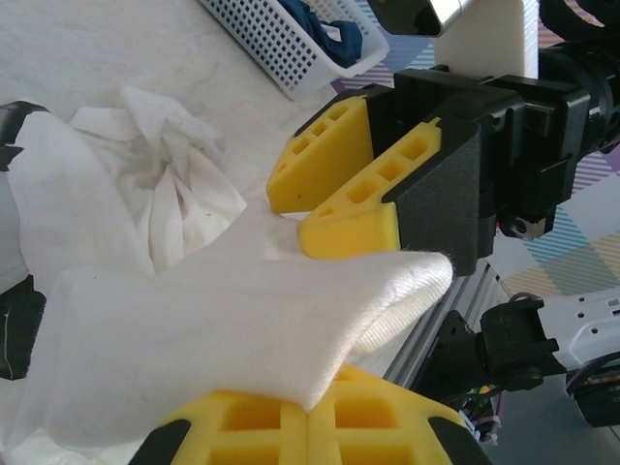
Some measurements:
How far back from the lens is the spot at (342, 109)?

7.1 inches

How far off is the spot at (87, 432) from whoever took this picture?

4.0 inches

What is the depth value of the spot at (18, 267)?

9.0 inches

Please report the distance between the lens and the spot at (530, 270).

27.8 inches

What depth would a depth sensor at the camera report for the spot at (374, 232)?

4.9 inches

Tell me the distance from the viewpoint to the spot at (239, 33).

22.0 inches

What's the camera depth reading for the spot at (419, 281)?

3.4 inches

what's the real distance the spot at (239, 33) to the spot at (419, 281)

22.8 inches

